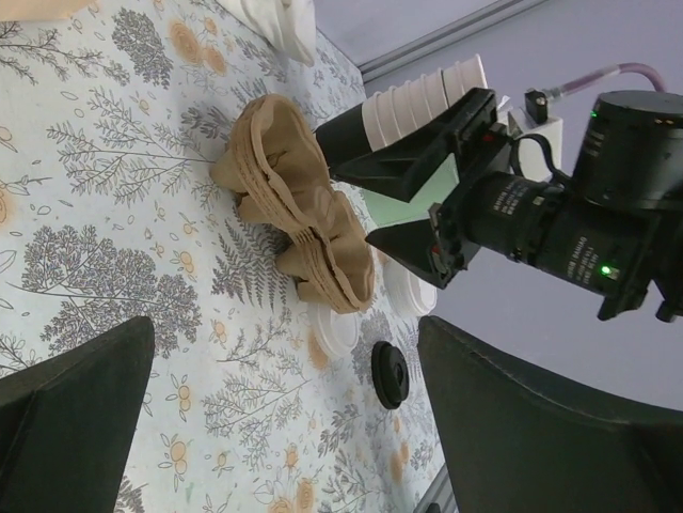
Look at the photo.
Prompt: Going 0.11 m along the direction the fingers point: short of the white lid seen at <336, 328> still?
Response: yes

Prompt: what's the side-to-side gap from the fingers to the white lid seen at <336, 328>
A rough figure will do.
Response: right by 5 cm

